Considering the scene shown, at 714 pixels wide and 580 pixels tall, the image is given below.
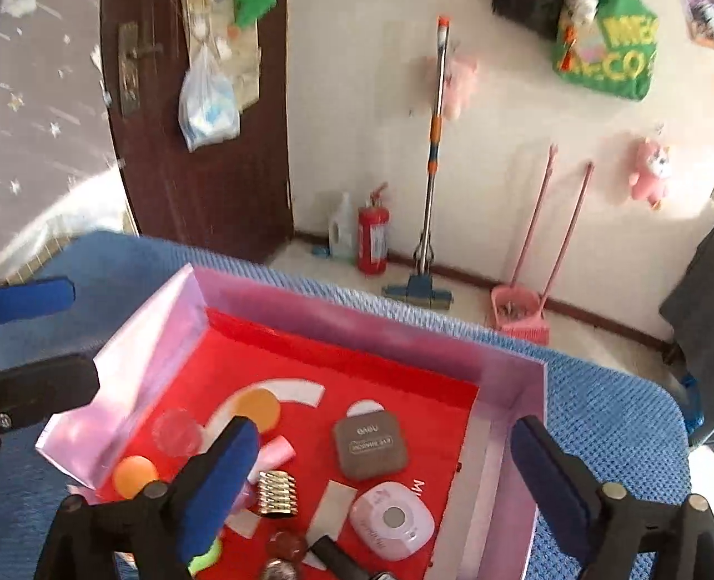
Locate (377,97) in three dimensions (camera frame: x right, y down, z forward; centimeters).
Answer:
(6.4, -72.8, 113.8)

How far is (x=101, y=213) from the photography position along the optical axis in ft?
2.029

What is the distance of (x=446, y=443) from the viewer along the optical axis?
230 millimetres

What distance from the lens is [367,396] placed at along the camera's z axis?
264mm

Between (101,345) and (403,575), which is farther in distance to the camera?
(101,345)

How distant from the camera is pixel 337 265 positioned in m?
1.580

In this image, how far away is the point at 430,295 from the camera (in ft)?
4.261

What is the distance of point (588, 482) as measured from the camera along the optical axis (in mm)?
59

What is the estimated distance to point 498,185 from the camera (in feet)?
3.763

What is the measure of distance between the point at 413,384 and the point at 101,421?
266 mm

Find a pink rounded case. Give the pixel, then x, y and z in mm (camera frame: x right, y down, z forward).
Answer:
(392, 521), at (19, 139, 170)

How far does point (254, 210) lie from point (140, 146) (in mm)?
649

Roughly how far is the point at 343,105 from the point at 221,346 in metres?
1.199

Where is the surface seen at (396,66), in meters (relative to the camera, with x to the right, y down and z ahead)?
(0.123, -0.811, 1.033)

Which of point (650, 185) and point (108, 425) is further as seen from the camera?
point (650, 185)

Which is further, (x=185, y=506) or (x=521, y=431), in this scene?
(x=521, y=431)

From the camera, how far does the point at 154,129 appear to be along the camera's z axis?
75.0 cm

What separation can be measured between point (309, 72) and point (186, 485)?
1444 mm

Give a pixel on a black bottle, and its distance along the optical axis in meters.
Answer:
(366,579), 0.148 meters
